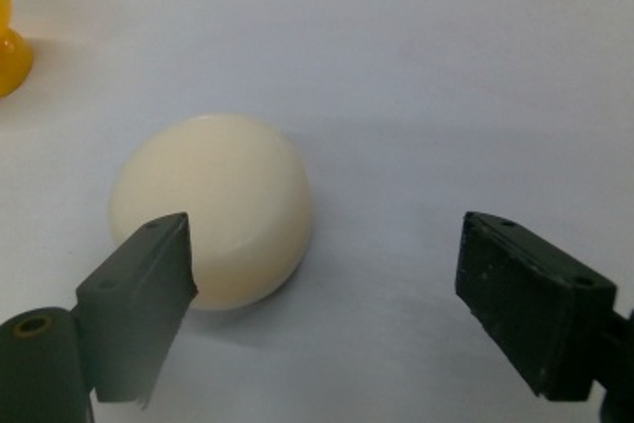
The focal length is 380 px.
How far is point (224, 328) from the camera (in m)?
0.135
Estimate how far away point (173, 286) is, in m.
0.081
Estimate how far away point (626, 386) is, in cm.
6.0
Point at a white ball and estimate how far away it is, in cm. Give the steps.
Position in the image: (219, 170)
Endpoints: (146, 143), (292, 269)
Span in pixels = sqrt((292 - 146)^2 + (269 - 143)^2) = 193 px
Real span: about 6.7 cm
Depth = focal length * real span / span in pixels = 380 * 6.7 / 193 = 13.2 cm
